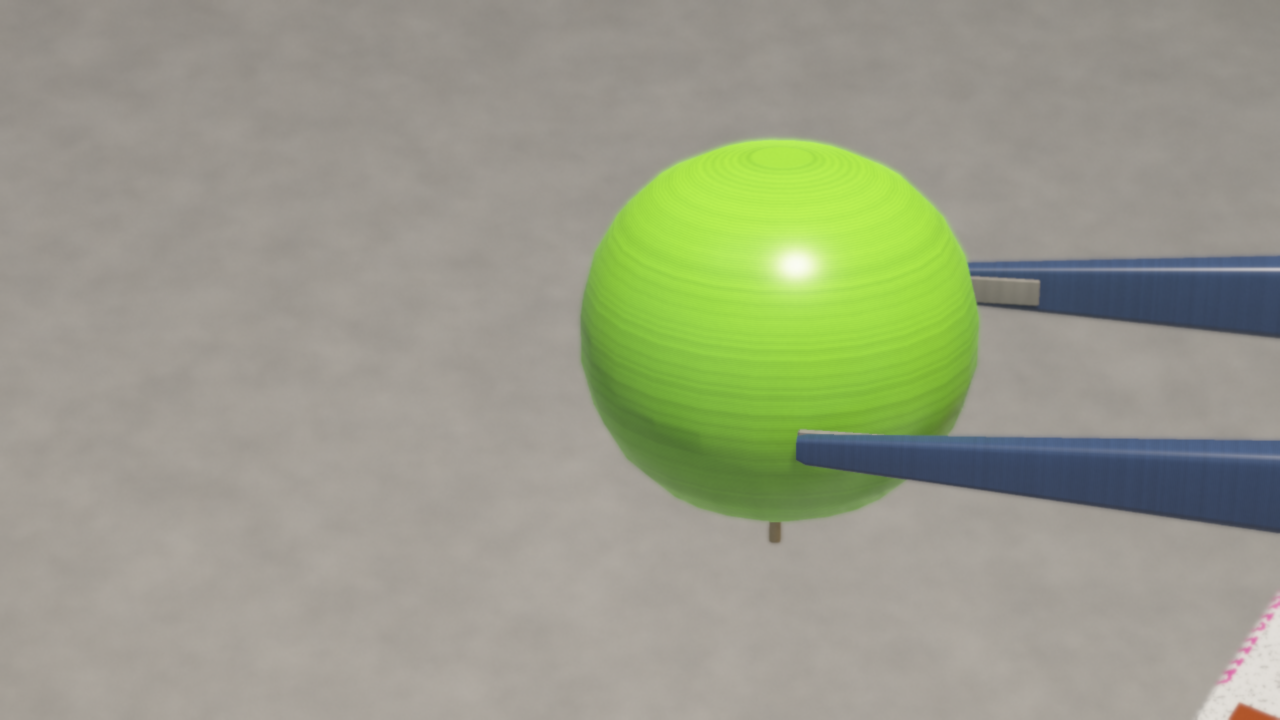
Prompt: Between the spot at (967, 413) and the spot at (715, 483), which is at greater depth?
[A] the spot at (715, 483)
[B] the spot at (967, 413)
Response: [B] the spot at (967, 413)

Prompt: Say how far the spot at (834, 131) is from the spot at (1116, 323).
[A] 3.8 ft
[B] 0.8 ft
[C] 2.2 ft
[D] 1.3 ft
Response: [D] 1.3 ft

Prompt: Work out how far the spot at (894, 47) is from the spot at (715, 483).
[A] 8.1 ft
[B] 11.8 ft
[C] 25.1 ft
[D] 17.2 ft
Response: [A] 8.1 ft

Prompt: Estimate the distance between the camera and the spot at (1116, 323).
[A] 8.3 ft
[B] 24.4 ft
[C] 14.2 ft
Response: [A] 8.3 ft

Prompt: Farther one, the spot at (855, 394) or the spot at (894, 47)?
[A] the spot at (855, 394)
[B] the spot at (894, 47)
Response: [B] the spot at (894, 47)

